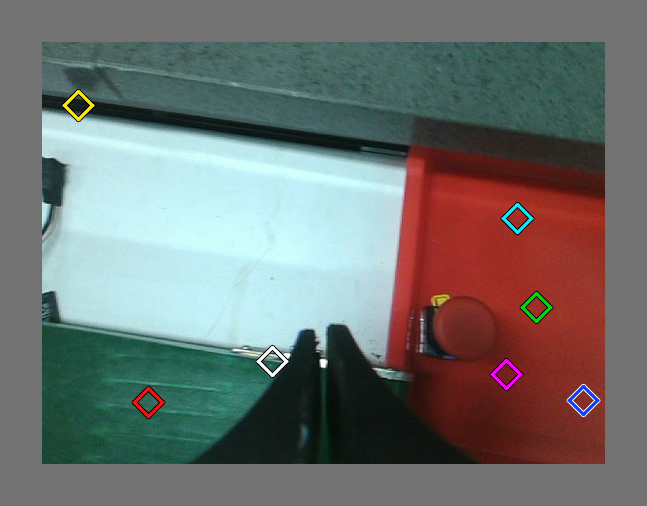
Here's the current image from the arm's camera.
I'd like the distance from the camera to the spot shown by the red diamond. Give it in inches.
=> 10
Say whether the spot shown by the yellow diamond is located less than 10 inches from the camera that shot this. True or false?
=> false
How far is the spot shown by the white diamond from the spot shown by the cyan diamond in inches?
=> 9
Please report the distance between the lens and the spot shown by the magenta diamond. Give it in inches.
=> 13
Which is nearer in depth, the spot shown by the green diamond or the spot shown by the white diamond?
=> spot shown by the white diamond
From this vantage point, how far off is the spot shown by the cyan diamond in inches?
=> 14
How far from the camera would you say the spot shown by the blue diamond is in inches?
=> 12
